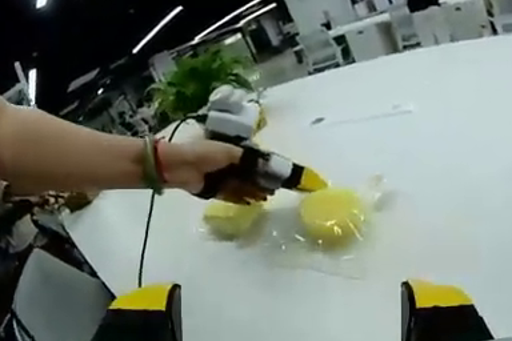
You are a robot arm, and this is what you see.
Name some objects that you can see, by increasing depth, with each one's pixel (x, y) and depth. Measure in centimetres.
yellow round object: [330, 216], 32.6 cm
clear plastic bag: [291, 241], 37.4 cm
yellow round object: [226, 220], 42.6 cm
green potted plant: [190, 85], 91.9 cm
white office chair: [431, 25], 233.3 cm
white office chair: [403, 23], 272.2 cm
white office chair: [322, 52], 343.6 cm

